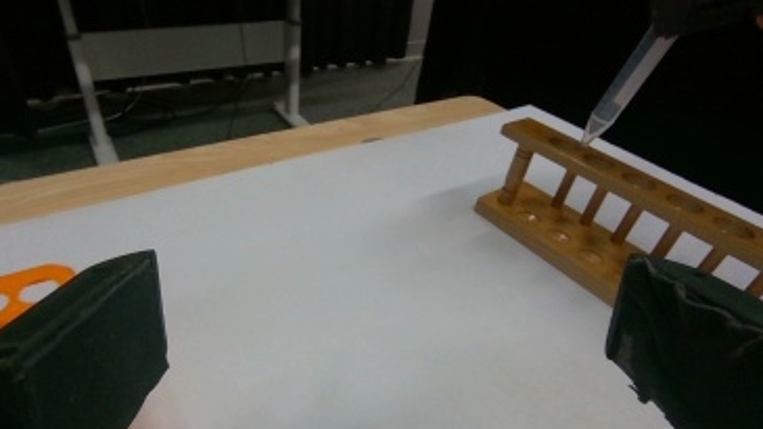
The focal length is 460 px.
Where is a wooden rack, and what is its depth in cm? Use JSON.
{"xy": [584, 247], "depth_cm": 36.3}
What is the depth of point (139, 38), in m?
1.492
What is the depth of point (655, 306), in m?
0.075
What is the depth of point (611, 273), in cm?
34.1
